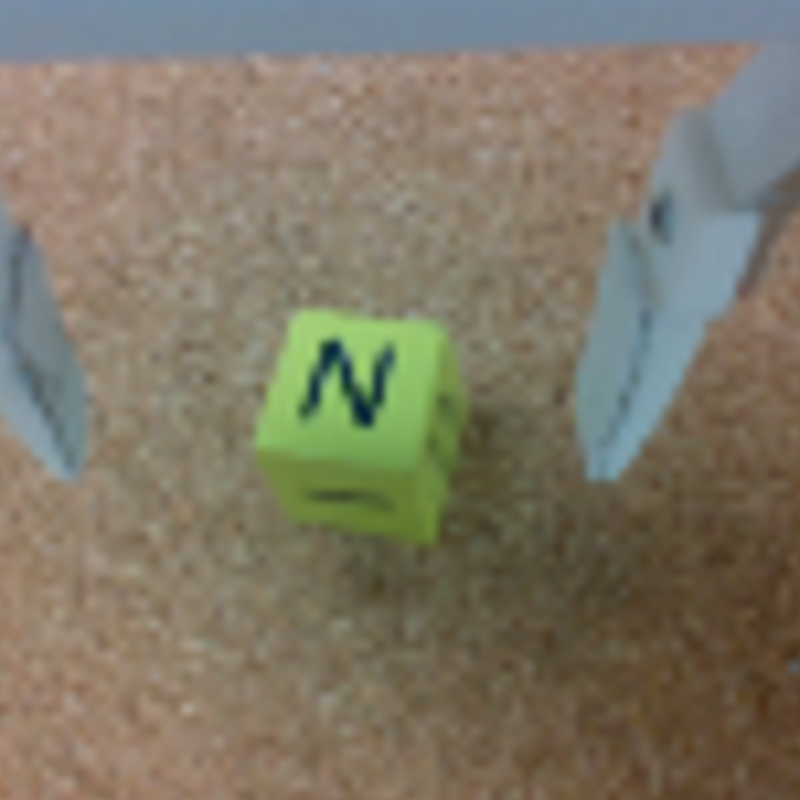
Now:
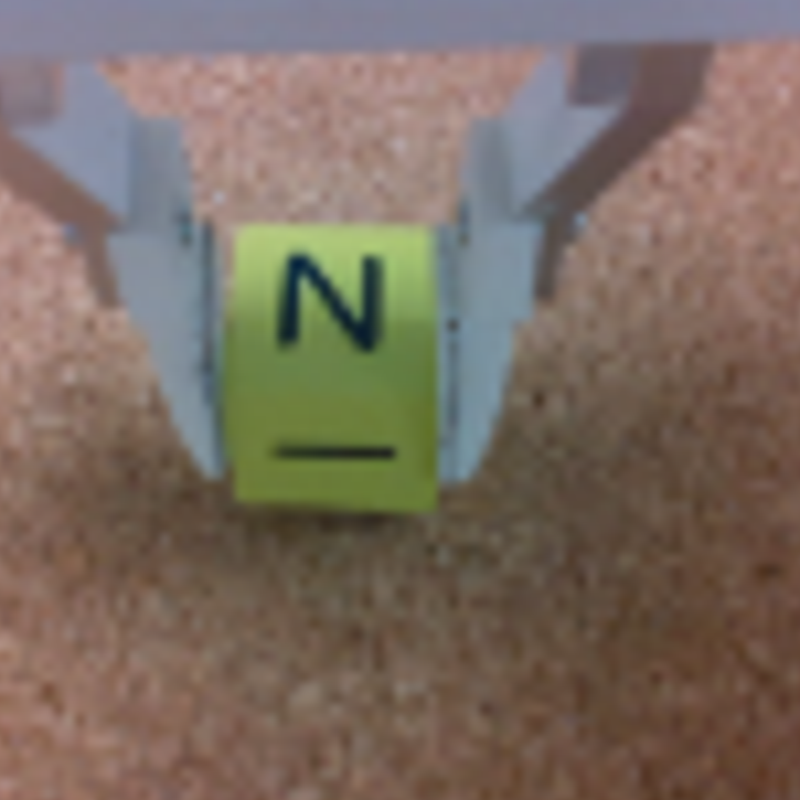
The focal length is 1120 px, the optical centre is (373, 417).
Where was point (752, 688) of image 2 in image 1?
[683, 650]
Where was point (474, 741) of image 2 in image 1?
[457, 672]
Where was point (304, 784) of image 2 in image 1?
[327, 692]
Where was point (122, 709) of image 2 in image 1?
[207, 624]
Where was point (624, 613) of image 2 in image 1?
[592, 581]
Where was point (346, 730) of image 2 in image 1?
[363, 655]
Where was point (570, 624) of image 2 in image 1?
[547, 587]
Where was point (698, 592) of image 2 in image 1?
[657, 568]
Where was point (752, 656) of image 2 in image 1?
[689, 625]
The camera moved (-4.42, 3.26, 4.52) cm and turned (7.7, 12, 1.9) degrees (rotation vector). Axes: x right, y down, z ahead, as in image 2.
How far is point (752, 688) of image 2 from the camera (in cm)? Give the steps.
Match in image 1: (683, 650)
Lens distortion: small
With the camera's turn undone = (683, 650) rotated by (-7.7, -12, -1.9) degrees = (457, 795)
Disparity in x = 457 - 752 = -295 px
Pixels from centre = 457 - 373 = 84 px
Depth = (focal length · move right - pixels from centre · move ahead) / disparity = (1120 · (-4.42) - 84 · 4.52) / (-295) = (-4950.4 - 379.68) / (-295) = -5330.08 / (-295) = 18.1 cm
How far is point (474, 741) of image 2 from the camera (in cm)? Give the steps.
Match in image 1: (457, 672)
Lens distortion: small
With the camera's turn undone = (457, 672) rotated by (-7.7, -12, -1.9) degrees = (231, 840)
Disparity in x = 231 - 474 = -243 px
Pixels from centre = 231 - 373 = -142 px
Depth = (focal length · move right - pixels from centre · move ahead) / disparity = (1120 · (-4.42) - (-142) · 4.52) / (-243) = (-4950.4 - (-641.84)) / (-243) = -4308.56 / (-243) = 17.7 cm
